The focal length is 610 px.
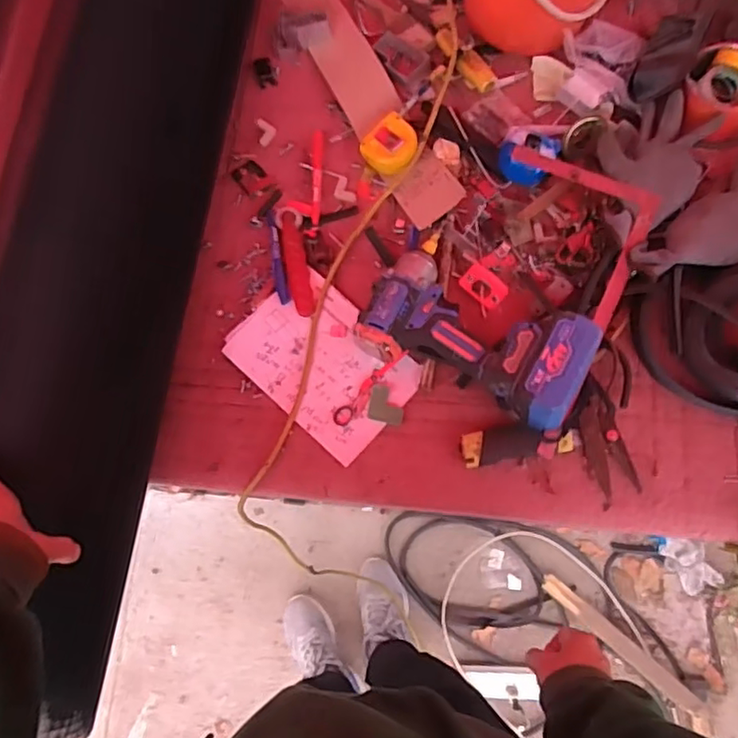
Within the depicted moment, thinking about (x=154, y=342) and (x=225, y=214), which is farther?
(x=225, y=214)

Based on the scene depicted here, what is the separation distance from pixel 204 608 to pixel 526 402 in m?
1.041

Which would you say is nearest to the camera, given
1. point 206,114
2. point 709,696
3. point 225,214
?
point 206,114

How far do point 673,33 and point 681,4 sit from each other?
0.127m

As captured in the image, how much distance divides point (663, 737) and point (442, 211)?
564mm

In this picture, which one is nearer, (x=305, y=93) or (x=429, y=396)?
(x=429, y=396)

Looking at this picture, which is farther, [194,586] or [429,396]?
[194,586]

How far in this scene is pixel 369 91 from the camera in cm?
79.8

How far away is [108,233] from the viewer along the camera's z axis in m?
0.637

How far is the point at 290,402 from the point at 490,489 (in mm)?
254

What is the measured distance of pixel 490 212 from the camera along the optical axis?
761 mm

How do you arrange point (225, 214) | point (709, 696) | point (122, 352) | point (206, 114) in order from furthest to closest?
point (709, 696), point (225, 214), point (206, 114), point (122, 352)

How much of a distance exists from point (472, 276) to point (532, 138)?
185 mm

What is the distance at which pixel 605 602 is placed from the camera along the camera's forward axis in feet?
4.262

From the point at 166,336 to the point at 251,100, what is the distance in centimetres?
36.8

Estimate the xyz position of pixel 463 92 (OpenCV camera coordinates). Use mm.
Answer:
(126, -369, 810)

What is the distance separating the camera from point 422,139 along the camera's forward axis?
2.516 ft

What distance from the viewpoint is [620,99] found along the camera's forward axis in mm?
765

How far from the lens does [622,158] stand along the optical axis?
70.9cm

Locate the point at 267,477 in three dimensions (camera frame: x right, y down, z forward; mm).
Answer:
(-118, 127, 706)

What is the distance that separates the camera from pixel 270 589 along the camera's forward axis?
54.64 inches

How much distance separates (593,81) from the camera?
2.516ft

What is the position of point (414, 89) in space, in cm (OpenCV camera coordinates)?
(5.9, -36.1, 78.5)
